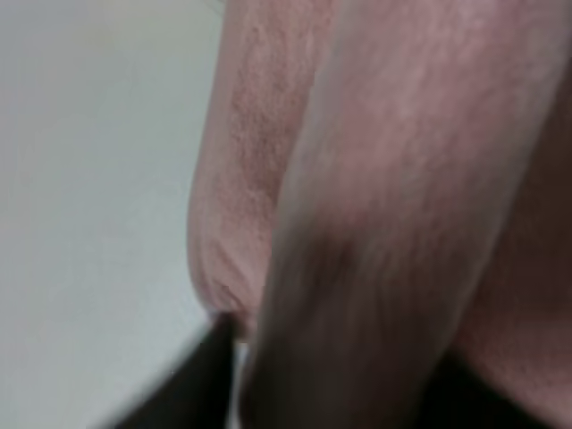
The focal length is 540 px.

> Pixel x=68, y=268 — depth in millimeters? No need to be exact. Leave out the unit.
191
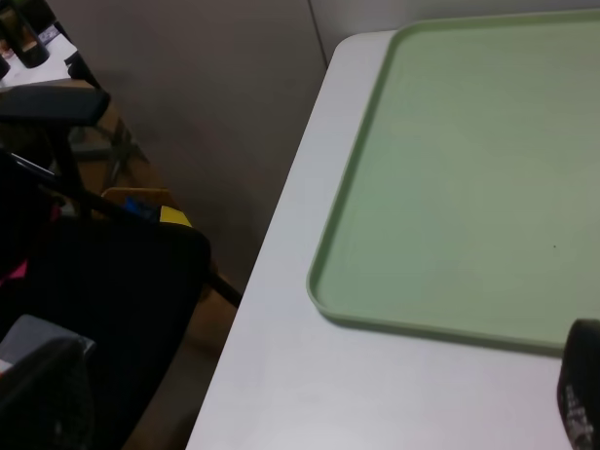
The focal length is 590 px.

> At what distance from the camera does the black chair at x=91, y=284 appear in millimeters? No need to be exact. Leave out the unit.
820
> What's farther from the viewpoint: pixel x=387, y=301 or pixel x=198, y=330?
pixel x=198, y=330
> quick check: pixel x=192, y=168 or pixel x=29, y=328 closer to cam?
pixel x=29, y=328
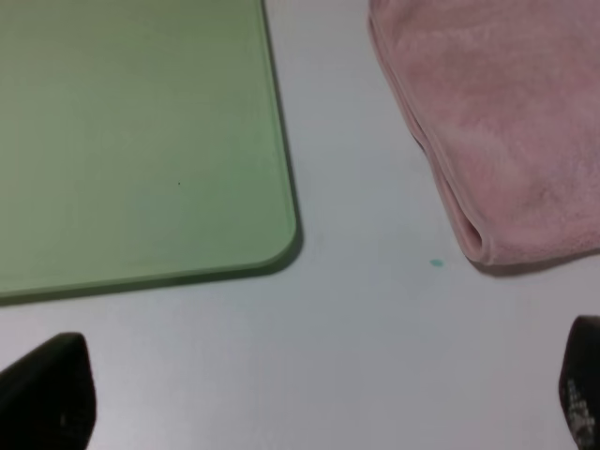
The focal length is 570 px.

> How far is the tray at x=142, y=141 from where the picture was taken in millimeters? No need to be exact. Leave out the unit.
418
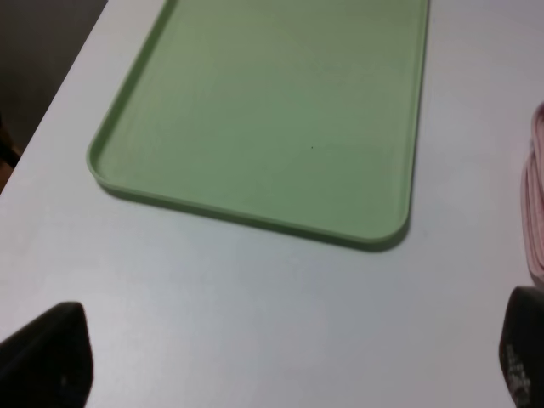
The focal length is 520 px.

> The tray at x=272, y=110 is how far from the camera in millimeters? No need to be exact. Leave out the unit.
419
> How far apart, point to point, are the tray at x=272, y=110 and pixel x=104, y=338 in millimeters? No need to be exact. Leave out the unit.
214
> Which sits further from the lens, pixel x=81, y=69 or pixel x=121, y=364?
pixel x=81, y=69
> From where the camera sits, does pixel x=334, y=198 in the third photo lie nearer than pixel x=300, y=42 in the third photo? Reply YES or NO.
YES
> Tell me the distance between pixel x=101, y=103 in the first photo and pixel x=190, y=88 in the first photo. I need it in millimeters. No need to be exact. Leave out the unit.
33
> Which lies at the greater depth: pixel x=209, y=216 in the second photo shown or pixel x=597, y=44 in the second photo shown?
pixel x=209, y=216 in the second photo shown
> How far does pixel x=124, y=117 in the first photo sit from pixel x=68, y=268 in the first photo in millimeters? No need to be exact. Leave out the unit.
58
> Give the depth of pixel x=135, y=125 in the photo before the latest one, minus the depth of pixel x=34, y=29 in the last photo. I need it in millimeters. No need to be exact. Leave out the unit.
-385
